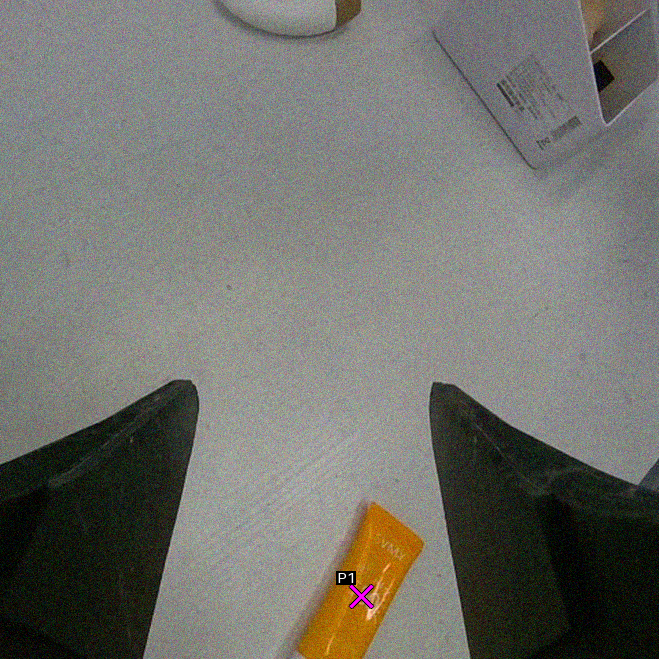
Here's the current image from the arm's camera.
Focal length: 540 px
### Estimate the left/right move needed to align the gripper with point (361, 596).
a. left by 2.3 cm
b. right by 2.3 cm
b

